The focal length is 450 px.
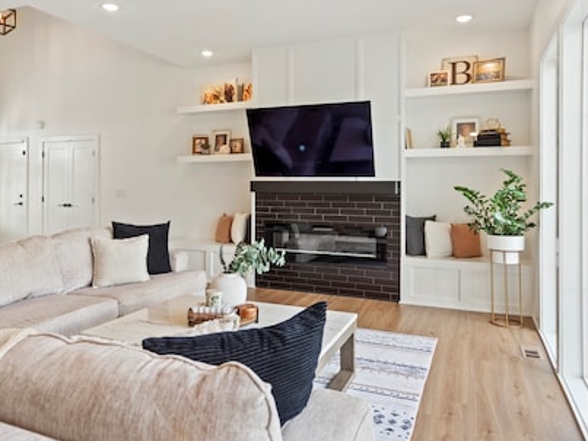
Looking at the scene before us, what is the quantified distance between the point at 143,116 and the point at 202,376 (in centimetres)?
601

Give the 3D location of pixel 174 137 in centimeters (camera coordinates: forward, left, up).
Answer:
(612, 167, 116)

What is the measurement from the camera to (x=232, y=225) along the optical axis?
5585mm

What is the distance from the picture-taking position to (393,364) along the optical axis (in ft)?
10.3

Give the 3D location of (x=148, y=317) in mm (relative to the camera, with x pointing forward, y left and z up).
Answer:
(2617, 847, -554)

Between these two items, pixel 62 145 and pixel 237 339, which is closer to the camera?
pixel 237 339

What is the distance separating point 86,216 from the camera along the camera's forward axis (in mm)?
6853

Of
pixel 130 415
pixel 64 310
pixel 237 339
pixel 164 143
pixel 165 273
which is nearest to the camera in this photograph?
pixel 130 415

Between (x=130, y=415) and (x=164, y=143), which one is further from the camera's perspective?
(x=164, y=143)

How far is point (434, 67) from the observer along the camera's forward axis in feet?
15.9

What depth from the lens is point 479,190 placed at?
15.6ft

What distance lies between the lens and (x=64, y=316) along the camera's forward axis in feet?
8.97

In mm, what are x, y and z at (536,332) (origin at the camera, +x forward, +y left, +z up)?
(3845, -1981, -903)

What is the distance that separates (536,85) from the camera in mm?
3955

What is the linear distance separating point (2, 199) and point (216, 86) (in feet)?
15.1

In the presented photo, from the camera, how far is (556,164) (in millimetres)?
3544

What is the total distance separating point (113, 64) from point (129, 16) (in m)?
2.68

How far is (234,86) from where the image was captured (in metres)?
5.46

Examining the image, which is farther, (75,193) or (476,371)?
(75,193)

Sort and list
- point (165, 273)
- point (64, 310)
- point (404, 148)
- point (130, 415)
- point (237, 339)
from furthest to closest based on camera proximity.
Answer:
1. point (404, 148)
2. point (165, 273)
3. point (64, 310)
4. point (237, 339)
5. point (130, 415)

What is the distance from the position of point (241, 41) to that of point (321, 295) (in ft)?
9.70

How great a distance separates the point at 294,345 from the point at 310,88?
4103mm

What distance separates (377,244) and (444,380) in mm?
2174
